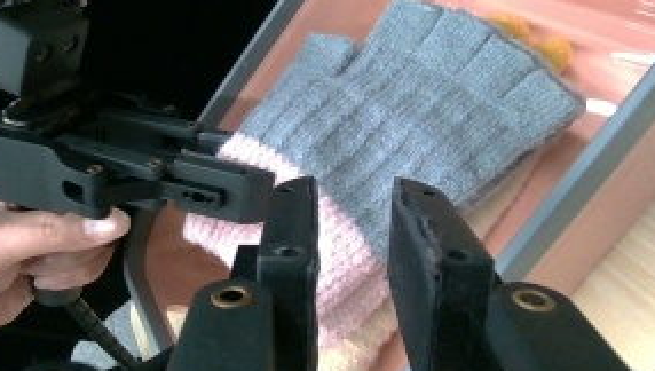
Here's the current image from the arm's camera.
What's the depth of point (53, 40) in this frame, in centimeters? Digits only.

19.6

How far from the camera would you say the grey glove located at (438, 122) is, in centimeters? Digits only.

21.7

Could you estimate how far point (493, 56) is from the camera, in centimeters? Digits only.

22.3

